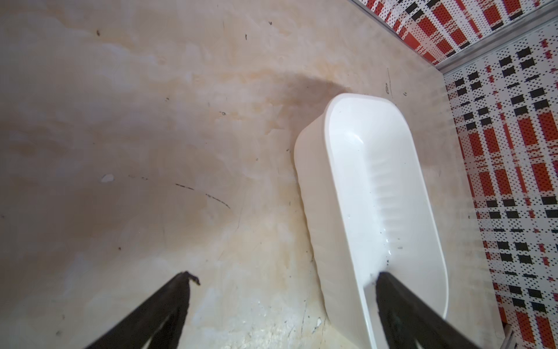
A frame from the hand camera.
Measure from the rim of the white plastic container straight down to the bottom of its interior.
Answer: 0.062 m.
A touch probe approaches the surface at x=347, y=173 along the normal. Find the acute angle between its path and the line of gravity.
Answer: 2°.
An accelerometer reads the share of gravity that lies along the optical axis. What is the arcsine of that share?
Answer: 56°.
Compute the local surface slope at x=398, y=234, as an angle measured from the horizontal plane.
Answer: 86°.
